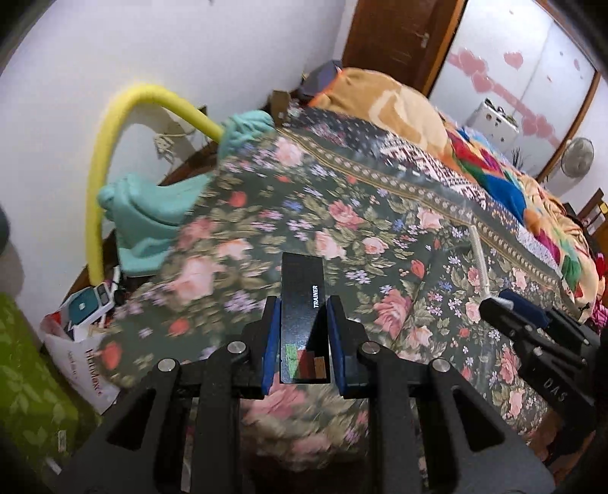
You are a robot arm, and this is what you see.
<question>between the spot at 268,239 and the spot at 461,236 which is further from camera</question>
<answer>spot at 461,236</answer>
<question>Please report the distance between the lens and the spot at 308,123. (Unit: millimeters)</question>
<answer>426</answer>
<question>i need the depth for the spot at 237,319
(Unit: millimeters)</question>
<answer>218</answer>
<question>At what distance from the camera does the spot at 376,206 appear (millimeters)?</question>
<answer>368</answer>
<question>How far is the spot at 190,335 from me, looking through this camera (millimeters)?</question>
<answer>199</answer>
